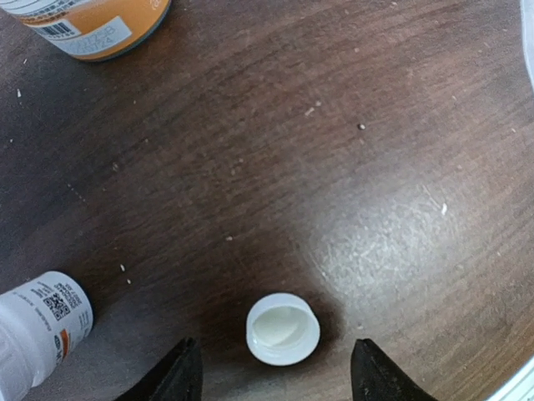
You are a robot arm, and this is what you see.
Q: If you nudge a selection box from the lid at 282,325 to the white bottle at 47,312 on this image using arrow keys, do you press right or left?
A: left
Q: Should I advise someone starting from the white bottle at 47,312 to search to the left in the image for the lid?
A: no
